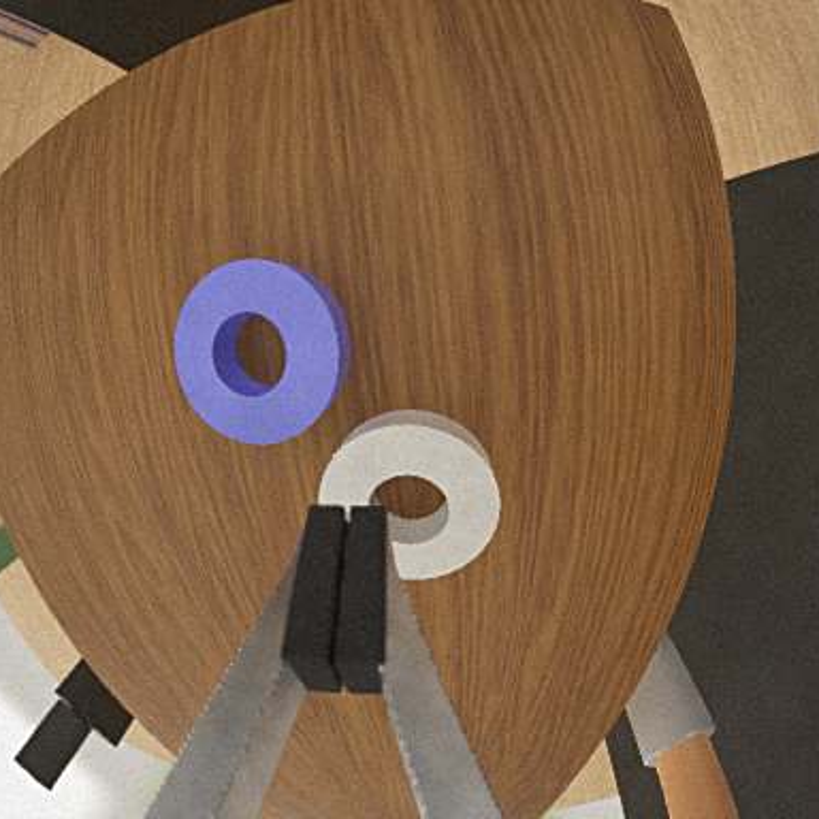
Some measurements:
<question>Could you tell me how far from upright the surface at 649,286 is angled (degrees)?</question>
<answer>90</answer>
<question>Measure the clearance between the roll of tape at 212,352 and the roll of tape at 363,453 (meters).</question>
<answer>0.014</answer>
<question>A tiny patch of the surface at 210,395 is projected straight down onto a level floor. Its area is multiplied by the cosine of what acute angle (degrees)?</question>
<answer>0</answer>
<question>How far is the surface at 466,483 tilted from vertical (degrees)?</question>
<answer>90</answer>
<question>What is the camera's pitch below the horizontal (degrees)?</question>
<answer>73</answer>
